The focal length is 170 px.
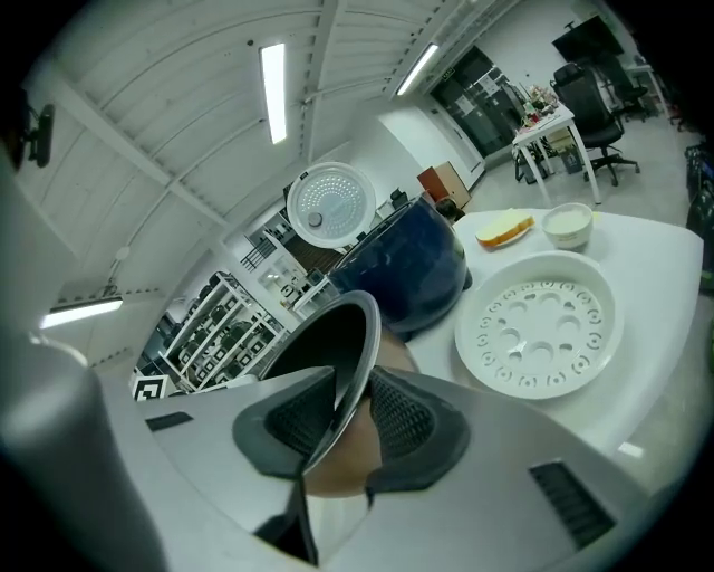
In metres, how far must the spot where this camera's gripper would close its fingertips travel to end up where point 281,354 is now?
0.136

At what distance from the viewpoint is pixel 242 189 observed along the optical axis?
7.908ft

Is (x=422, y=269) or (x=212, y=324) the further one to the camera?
(x=212, y=324)

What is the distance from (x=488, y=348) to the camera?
7.54 inches

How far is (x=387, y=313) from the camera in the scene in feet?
0.972

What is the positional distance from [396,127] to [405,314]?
3.748m

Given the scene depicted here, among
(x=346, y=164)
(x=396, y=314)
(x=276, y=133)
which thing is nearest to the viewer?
(x=396, y=314)

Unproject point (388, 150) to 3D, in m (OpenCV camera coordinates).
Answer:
(0.690, -2.628, 2.805)

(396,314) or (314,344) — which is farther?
(396,314)

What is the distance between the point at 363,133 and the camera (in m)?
2.837

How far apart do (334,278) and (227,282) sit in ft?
8.961

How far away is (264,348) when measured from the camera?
8.174 feet

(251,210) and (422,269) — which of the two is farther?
(251,210)

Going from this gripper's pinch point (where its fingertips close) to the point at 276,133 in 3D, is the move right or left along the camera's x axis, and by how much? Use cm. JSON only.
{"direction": "left", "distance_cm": 87.7}

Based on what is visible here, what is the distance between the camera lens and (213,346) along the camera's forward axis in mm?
2469

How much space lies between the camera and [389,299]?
11.13 inches

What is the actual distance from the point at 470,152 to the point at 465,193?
1.666m

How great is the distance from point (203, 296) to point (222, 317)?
487 millimetres

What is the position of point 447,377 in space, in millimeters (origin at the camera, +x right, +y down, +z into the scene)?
(140, 141, 213)

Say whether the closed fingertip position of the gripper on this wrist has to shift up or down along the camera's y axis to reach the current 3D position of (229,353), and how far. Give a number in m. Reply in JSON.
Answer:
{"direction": "down", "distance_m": 1.125}

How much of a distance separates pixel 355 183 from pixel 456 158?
412.7 centimetres

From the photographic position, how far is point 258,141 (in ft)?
5.766

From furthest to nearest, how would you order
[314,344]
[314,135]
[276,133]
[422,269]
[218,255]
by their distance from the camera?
[218,255], [314,135], [276,133], [422,269], [314,344]

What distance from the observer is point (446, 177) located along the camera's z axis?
2593 millimetres

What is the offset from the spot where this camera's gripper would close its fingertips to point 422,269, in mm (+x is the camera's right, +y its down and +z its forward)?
(118, -74, 155)

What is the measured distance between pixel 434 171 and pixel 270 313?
12.783 feet

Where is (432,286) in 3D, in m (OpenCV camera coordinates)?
(0.132, 0.006, 0.270)
